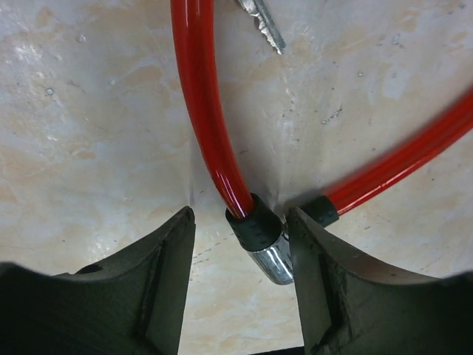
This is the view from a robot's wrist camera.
> Is the small silver key seen at (273, 38) positioned less than 0.06 meters from the arm's fingertips? Return a boolean.
False
